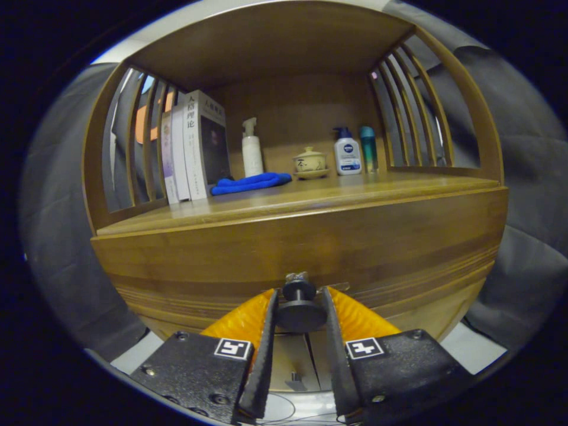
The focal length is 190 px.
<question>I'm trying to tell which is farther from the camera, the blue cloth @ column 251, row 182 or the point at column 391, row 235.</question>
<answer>The blue cloth @ column 251, row 182 sits farther back.</answer>
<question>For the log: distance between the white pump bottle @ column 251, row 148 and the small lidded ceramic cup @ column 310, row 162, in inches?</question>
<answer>Close to 5.8 in.</answer>
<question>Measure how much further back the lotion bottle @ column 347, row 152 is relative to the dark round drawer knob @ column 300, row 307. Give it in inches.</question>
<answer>Around 12.1 in, I think.</answer>
